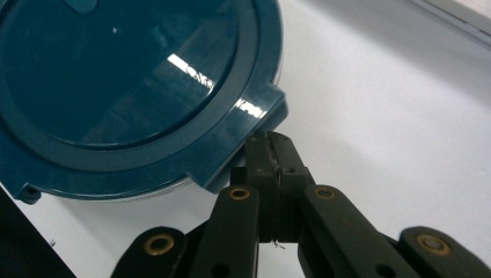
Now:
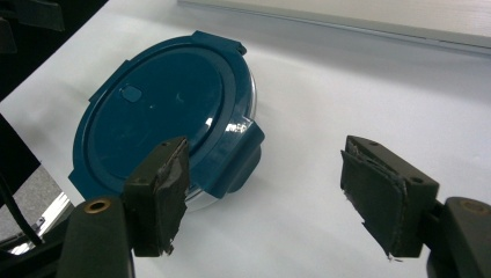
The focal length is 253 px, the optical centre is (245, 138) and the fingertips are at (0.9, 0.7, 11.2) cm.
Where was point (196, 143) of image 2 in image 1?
[192, 109]
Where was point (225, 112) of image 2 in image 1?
[239, 69]
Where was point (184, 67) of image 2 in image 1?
out of view
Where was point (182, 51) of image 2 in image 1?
out of view
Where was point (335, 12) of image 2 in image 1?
out of view
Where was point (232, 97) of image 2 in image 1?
[251, 47]
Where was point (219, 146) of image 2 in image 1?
[228, 122]
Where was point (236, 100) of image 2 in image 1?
[259, 53]
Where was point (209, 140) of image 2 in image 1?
[210, 107]
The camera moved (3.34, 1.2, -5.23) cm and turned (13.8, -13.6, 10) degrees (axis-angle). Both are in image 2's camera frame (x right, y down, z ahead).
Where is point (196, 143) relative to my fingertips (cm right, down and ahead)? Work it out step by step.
Same point in image 1: (192, 109)
Lens distortion: small
Corrected for the turn = (192, 109) rotated by (-13.8, 13.6, -10) degrees = (254, 174)
Disparity in x = 254 - 196 = 58 px
Pixels from centre = 254 - 245 = 9 px
Depth = (focal length * move right - pixels from centre * move ahead) / disparity = (253 * 3.34 - 9 * (-5.23)) / 58 = (845.02 - (-47.07)) / 58 = 892.09 / 58 = 15.4 cm
Right of the camera = (x - centre x) * depth / focal length = (196 - 245) * 15.4 / 253 = -3.0 cm
Down from the camera = (y - centre y) * depth / focal length = (143 - 138) * 15.4 / 253 = 0.3 cm
From the fingertips = (right, down, depth) - fingertips = (-3.0, 0.3, 15.4) - (0.9, 0.7, 11.2) = (-3.9, -0.4, 4.2) cm
Between the fingers? no
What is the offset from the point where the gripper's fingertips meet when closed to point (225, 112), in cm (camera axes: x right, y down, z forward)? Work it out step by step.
Same point in image 1: (239, 69)
Lens distortion: small
Corrected for the turn = (239, 69) rotated by (-13.8, 13.6, -10) degrees = (292, 128)
Disparity in x = 292 - 225 = 67 px
Pixels from centre = 292 - 245 = 47 px
Depth = (focal length * move right - pixels from centre * move ahead) / disparity = (253 * 3.34 - 47 * (-5.23)) / 67 = (845.02 - (-245.81)) / 67 = 1090.83 / 67 = 16.3 cm
Right of the camera = (x - centre x) * depth / focal length = (225 - 245) * 16.3 / 253 = -1.3 cm
Down from the camera = (y - centre y) * depth / focal length = (112 - 138) * 16.3 / 253 = -1.7 cm
From the fingertips = (right, down, depth) - fingertips = (-1.3, -1.7, 16.3) - (0.9, 0.7, 11.2) = (-2.2, -2.4, 5.1) cm
Between the fingers? no
